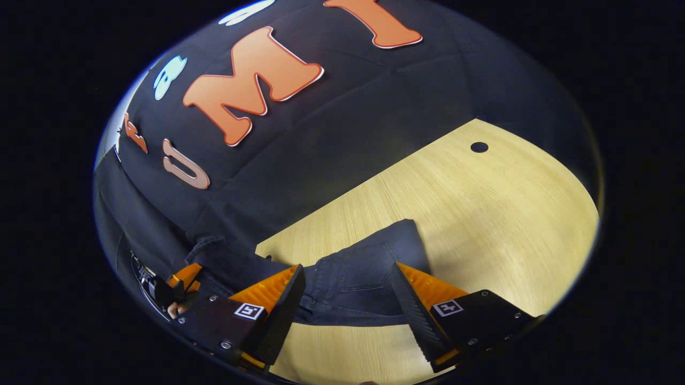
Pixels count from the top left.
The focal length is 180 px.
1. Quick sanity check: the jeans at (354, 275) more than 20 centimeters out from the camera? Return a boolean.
True
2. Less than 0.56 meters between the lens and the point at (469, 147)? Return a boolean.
True
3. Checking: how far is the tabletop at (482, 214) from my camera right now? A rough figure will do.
Roughly 25 centimeters
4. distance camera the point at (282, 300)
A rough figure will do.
Roughly 9 centimeters
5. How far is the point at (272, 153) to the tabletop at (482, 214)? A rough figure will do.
Roughly 55 centimeters
